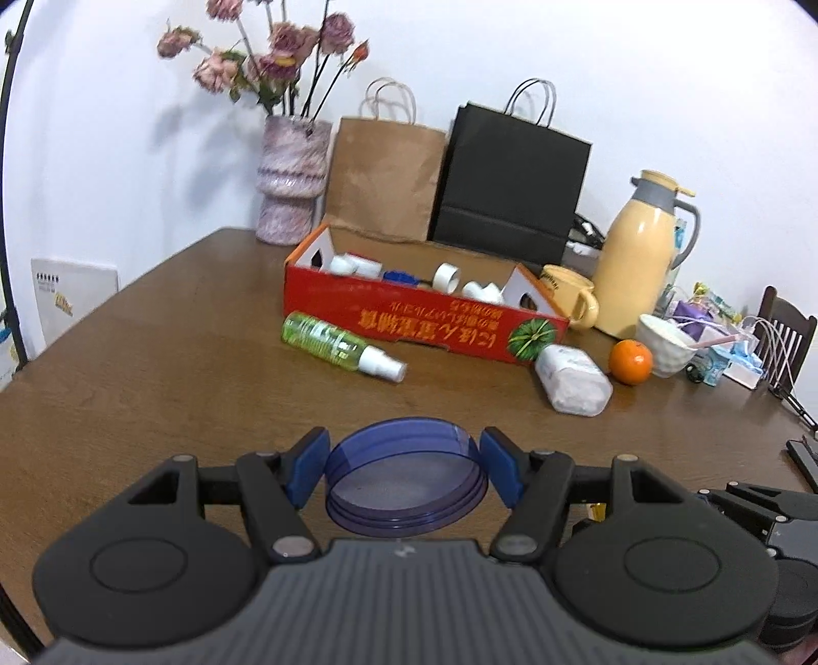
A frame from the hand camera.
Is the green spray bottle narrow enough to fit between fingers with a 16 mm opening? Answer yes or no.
no

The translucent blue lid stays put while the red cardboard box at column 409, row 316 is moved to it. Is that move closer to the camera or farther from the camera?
closer

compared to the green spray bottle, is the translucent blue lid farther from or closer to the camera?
closer

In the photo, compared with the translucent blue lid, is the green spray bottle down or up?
up

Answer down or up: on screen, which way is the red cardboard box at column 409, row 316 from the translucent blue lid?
up

